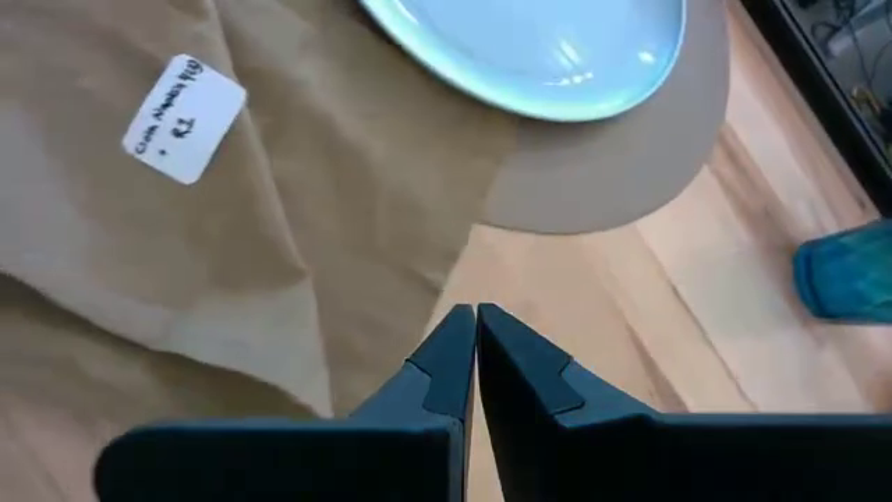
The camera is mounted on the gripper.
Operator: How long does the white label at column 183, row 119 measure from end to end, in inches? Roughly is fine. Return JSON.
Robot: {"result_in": 2}
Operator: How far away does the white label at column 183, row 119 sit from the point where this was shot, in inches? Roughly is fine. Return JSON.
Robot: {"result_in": 8}
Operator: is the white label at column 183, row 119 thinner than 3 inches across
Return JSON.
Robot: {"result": true}
